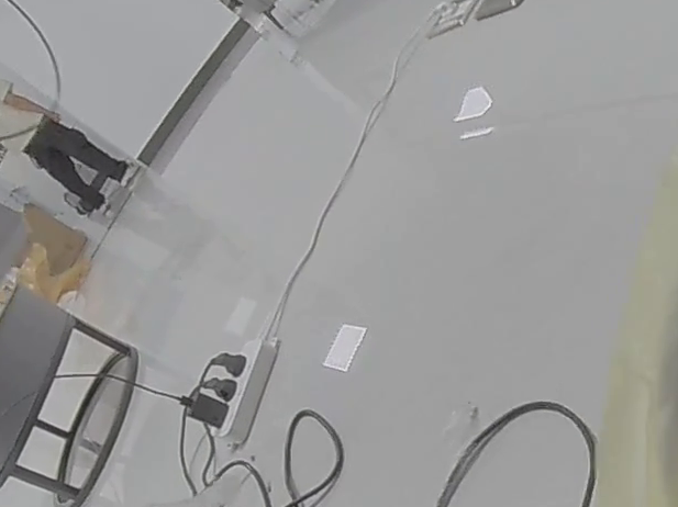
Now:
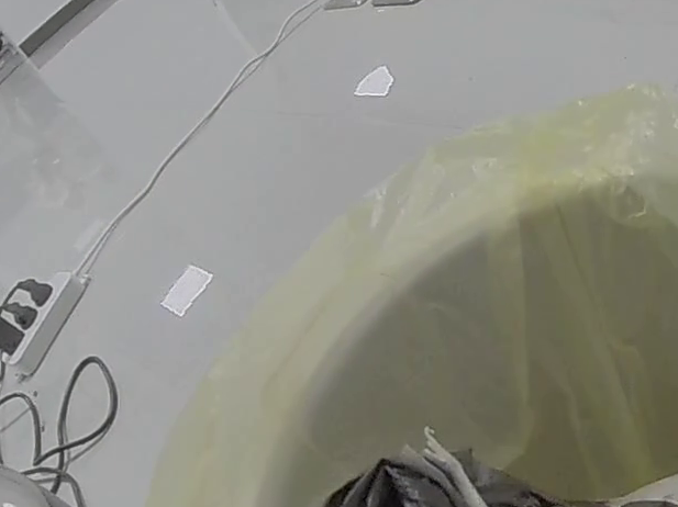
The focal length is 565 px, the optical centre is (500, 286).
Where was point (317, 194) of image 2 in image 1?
[488, 205]
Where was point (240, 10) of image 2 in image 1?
[342, 65]
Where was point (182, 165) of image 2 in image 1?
[339, 216]
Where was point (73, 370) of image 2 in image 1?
[287, 427]
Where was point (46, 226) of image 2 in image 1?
[206, 315]
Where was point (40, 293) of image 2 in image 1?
[234, 365]
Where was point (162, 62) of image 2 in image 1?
[282, 133]
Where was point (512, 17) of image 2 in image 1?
out of view
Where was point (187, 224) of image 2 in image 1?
[363, 267]
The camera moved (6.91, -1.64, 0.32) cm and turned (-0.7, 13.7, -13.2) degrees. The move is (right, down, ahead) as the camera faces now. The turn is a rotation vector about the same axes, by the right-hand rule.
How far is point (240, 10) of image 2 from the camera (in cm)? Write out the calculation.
In image 1: (342, 65)
Lens distortion: too large to triangulate
Depth ~ 128.5 cm
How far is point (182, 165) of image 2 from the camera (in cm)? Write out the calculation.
In image 1: (339, 216)
Lens distortion: too large to triangulate
Depth ~ 84.5 cm
